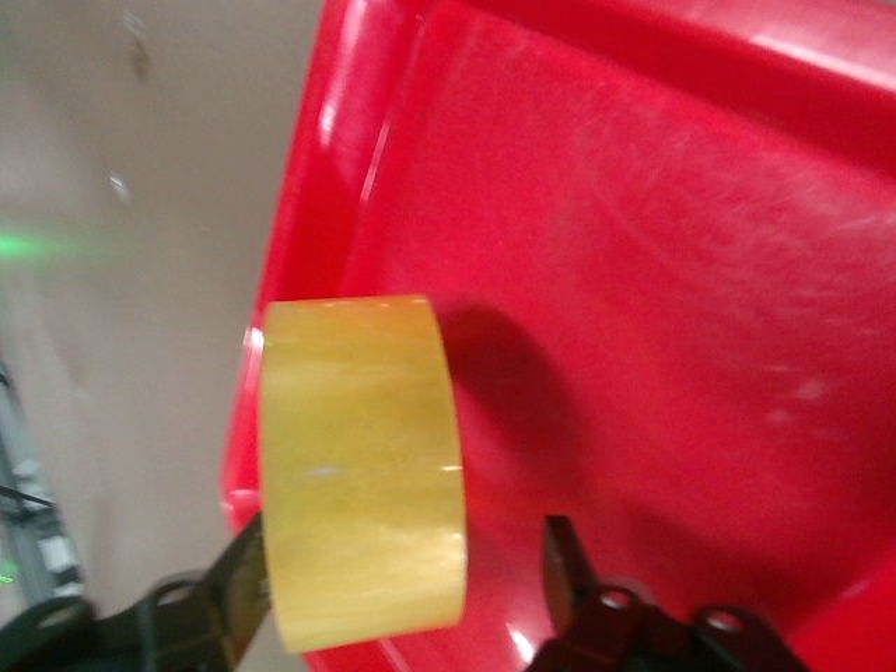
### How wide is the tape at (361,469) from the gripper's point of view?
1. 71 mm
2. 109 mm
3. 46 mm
3

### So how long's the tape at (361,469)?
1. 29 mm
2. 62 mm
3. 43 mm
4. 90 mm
4

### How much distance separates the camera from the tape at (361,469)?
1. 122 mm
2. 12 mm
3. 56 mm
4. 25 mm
1

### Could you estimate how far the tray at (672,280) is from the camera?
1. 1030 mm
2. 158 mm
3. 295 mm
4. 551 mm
2

